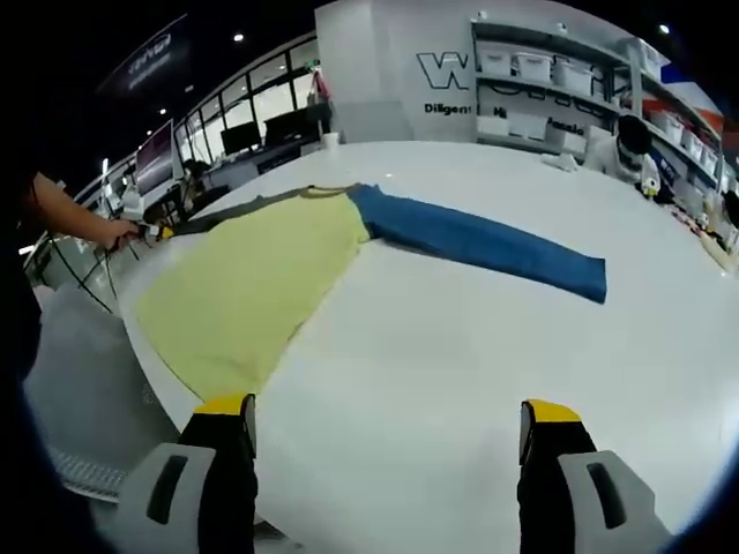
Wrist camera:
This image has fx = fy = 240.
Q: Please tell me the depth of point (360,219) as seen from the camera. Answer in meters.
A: 0.331
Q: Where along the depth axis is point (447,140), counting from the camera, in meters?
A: 2.207
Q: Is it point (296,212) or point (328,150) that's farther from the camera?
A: point (328,150)
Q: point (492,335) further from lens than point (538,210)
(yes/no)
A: no
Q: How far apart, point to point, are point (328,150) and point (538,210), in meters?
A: 0.978
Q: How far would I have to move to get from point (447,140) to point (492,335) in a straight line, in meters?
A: 2.677
